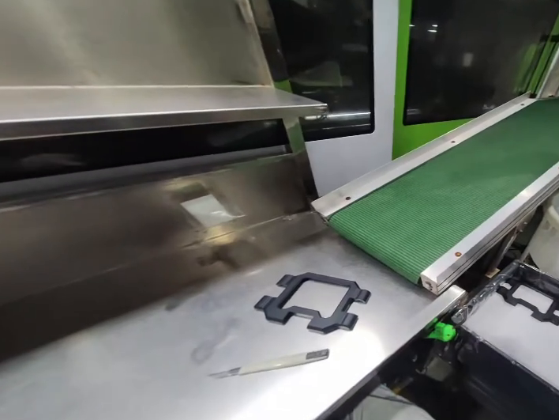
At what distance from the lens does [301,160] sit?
74.8 cm

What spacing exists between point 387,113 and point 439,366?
4.281ft

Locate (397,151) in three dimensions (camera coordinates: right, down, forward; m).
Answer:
(0.385, -0.292, 0.892)

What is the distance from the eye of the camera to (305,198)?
33.17 inches

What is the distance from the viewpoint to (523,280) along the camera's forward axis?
0.563 m

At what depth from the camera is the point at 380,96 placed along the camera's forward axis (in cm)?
75.2

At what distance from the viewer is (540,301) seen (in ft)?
1.616

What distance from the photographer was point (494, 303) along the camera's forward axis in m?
0.538

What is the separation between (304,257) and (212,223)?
25.1 cm

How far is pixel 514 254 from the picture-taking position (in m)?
1.333

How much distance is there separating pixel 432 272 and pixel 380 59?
747mm

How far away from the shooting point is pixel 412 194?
1.943 ft

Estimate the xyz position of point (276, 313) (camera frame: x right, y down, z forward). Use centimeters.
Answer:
(-1.0, 25.0, 52.4)

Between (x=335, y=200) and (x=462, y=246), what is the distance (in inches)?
14.20

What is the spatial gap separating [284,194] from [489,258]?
690 mm

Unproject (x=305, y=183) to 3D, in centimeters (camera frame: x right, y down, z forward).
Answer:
(6.7, -10.1, 80.0)

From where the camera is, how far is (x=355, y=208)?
0.641 m

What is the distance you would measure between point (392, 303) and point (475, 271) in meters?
0.468
